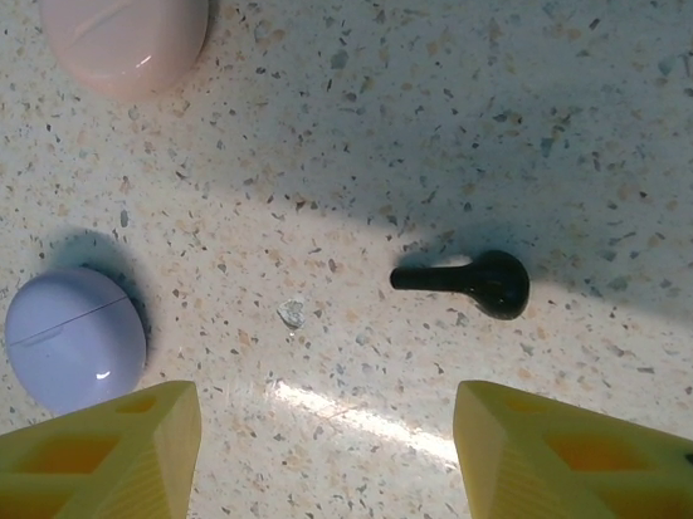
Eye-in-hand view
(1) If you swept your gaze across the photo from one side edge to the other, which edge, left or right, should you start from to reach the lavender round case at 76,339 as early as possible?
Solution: left
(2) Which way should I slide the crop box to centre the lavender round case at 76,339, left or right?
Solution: left
